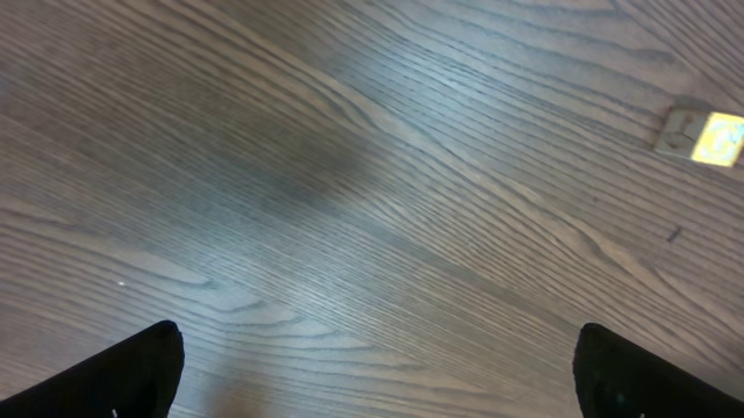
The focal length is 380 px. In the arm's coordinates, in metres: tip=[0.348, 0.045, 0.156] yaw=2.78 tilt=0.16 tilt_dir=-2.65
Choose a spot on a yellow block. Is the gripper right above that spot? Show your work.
Yellow block: pixel (719, 145)
Going straight down, the gripper lands at: (346, 178)
Offset right in the picture: about 0.230 m
Offset up in the picture: about 0.027 m
Picture right, in the arm's axes = (cos(yaw), sin(yaw)) = (cos(2.78), sin(2.78)) = (-0.935, 0.354)
Picture up, in the arm's axes = (-sin(yaw), cos(yaw)) = (-0.354, -0.935)
Move = offset right * picture right + offset up * picture up = 0.230 * (-0.935, 0.354) + 0.027 * (-0.354, -0.935) = (-0.225, 0.056) m
Target = tip + move = (0.348, 0.045) + (-0.225, 0.056) = (0.123, 0.101) m
Distance to move = sqrt((-0.225)^2 + 0.056^2) = 0.232 m
Lined up (within 0.02 m)? 0.232 >= 0.02, so no
